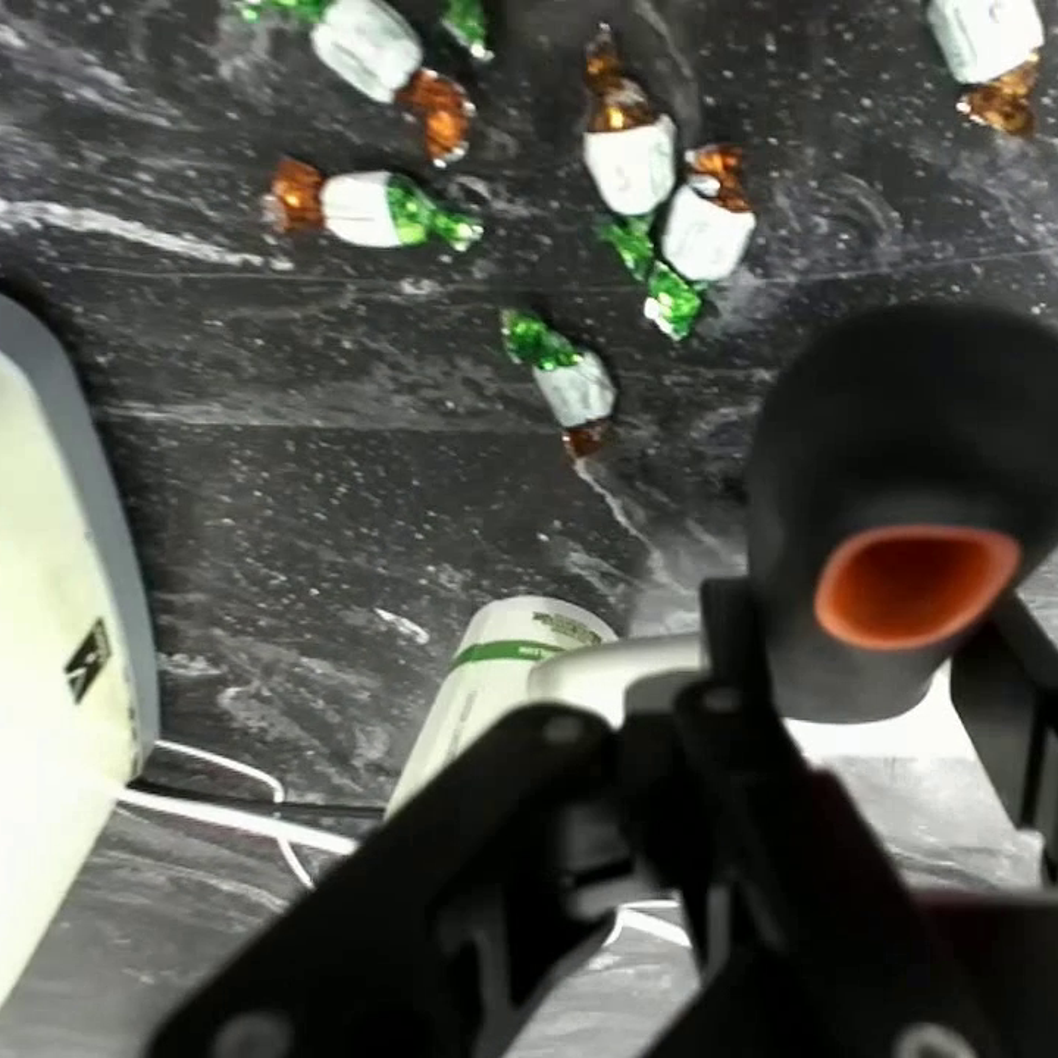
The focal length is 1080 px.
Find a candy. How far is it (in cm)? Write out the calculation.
Location: (566, 369)
Edge pixels: (527, 313), (605, 439)
Size in pixels = sqrt((605 - 527)^2 + (439 - 313)^2) = 148 px
Actual size ≈ 4.7 cm
Depth = focal length * actual size / size in pixels = 1080 * 4.7 / 148 = 34.3 cm
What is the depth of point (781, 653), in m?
0.154
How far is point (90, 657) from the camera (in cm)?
40.0
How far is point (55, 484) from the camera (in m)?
0.346
